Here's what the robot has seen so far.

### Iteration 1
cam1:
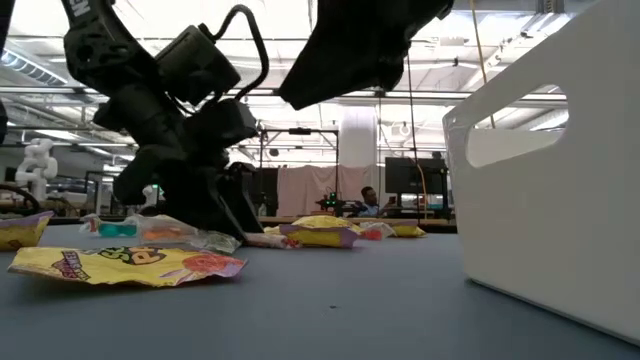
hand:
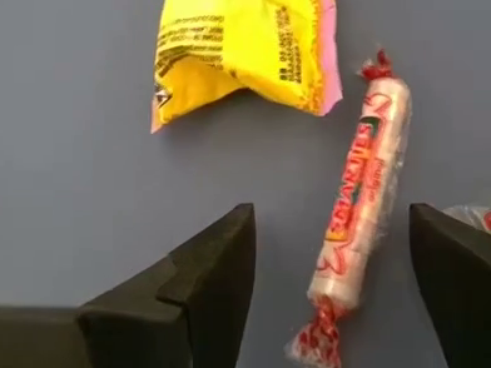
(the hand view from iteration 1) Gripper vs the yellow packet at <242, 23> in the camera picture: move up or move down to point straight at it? up

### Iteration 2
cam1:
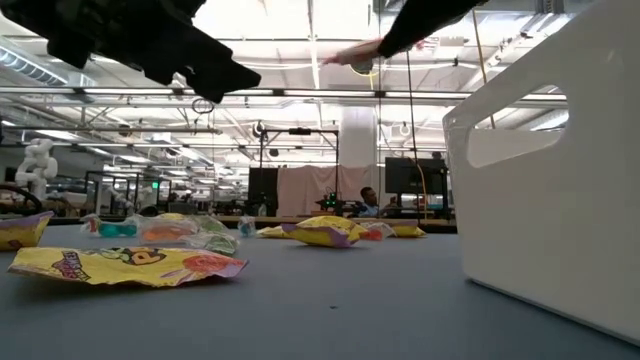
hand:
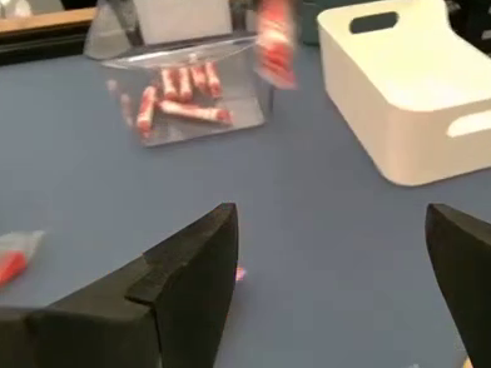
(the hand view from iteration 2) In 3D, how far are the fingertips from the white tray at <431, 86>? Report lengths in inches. about 14.2 inches
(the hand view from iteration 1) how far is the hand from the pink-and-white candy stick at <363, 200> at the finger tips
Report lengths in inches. about 0.5 inches
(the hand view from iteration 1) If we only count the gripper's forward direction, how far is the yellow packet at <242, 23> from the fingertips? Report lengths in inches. about 0.8 inches
